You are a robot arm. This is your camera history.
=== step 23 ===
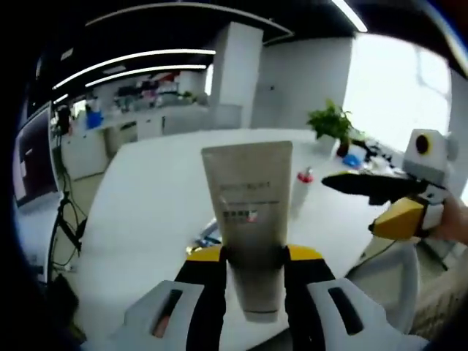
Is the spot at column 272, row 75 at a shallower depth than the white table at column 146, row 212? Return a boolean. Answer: False
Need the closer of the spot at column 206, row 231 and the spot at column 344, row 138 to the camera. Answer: spot at column 206, row 231
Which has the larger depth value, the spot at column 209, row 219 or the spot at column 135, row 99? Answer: spot at column 135, row 99
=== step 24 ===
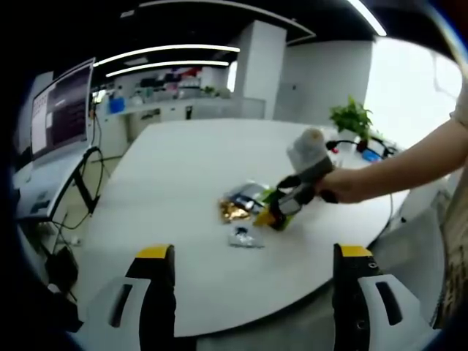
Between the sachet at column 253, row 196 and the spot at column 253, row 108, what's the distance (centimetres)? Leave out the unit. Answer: 186
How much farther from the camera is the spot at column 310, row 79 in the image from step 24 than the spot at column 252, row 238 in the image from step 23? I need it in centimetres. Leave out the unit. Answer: 234
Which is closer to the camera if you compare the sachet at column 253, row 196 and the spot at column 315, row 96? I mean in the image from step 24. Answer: sachet at column 253, row 196
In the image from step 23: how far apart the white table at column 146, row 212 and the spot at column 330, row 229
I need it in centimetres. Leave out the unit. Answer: 54
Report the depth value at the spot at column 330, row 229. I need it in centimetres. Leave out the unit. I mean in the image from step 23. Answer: 39
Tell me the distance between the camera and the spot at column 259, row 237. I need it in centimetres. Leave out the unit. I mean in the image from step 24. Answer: 27
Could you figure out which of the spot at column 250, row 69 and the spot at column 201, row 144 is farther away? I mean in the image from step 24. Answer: spot at column 250, row 69
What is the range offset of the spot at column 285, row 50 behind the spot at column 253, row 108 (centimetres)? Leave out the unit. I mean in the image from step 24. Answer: 75
